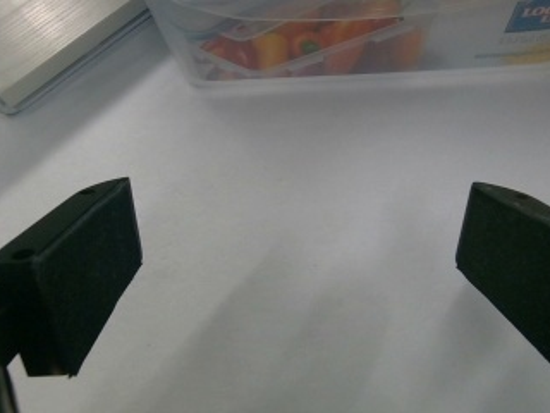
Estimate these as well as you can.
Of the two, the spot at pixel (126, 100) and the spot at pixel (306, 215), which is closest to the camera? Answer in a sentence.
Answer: That's the spot at pixel (306, 215).
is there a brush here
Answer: No.
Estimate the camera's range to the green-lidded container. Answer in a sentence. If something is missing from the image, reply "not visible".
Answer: not visible
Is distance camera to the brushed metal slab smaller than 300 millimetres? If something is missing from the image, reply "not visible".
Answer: Yes.
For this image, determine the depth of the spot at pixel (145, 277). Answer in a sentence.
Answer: That's 141 millimetres.
